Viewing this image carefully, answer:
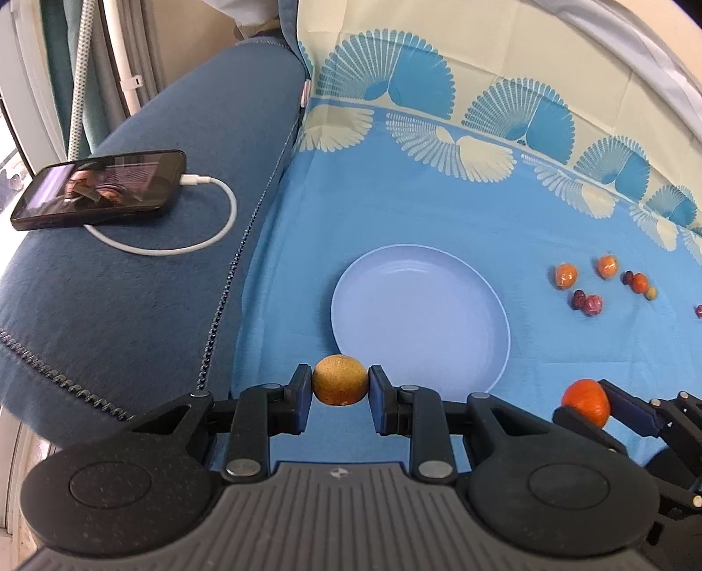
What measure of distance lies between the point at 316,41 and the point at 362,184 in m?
0.302

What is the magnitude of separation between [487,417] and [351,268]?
280 millimetres

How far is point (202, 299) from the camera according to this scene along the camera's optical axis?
0.257 metres

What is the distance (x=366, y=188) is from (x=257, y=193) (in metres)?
0.178

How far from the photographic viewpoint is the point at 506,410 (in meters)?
0.086

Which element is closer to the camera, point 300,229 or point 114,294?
point 114,294

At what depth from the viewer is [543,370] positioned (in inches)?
12.97

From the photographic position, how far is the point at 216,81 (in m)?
0.346

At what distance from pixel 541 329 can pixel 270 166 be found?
417 millimetres

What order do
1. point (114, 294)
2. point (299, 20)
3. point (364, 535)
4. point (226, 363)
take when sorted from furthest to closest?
point (299, 20) > point (226, 363) > point (114, 294) > point (364, 535)

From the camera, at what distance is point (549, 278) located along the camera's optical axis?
0.413 metres

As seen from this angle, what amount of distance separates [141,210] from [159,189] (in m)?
0.022

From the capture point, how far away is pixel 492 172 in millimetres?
540

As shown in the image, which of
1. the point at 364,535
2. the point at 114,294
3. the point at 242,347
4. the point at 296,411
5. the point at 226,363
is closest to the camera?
the point at 364,535

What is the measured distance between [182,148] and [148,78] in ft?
2.300

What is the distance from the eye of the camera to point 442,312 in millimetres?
358

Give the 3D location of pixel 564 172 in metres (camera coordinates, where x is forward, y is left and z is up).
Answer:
(0.577, -0.505, 0.274)

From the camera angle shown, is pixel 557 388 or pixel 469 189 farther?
pixel 469 189

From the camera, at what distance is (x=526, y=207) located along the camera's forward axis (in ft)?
1.631

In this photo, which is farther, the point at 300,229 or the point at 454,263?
the point at 300,229

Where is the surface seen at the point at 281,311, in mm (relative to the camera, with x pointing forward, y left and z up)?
(337, 63, -19)

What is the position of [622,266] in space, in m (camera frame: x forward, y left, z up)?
(0.448, -0.534, 0.050)

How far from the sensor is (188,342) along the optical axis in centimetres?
23.3
